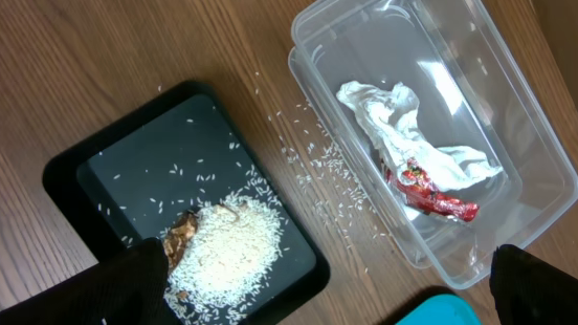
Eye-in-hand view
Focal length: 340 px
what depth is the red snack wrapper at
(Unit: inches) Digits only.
15.8
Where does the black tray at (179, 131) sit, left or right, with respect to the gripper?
left
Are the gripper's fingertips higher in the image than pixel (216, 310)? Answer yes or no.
Yes
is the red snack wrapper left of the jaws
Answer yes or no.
No
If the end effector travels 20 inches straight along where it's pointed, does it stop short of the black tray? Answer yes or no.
No
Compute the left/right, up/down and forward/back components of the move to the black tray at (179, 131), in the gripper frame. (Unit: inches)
left 6.8, down 3.6 and forward 10.9
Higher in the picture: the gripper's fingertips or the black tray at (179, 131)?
The black tray at (179, 131)
